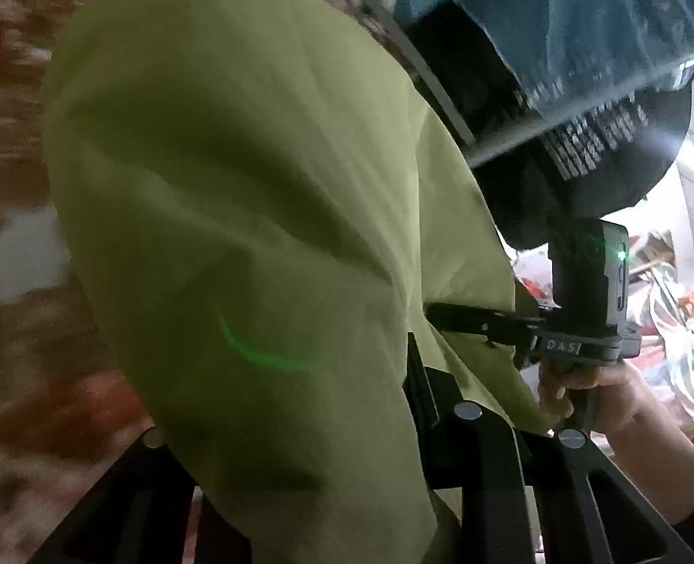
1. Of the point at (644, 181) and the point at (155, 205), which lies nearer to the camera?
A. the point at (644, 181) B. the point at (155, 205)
B.
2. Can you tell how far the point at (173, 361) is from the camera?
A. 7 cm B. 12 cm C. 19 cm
A.
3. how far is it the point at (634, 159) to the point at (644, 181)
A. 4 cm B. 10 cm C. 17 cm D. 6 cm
D.
